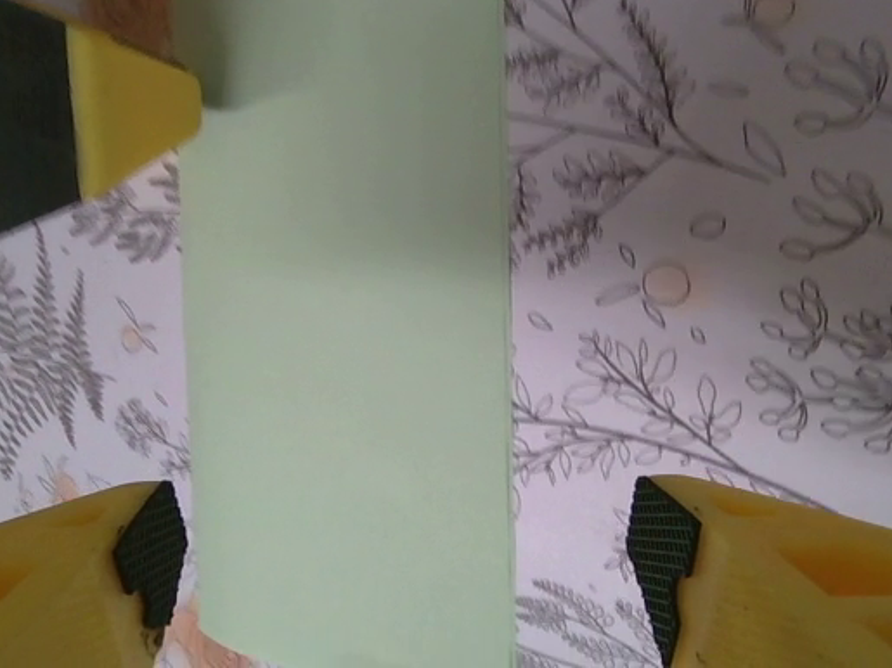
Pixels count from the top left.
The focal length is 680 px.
From the tips of the fingers, how far is it to the paper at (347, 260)? A rough figure will do. Spell it out.
Answer: Eighty-seven millimetres
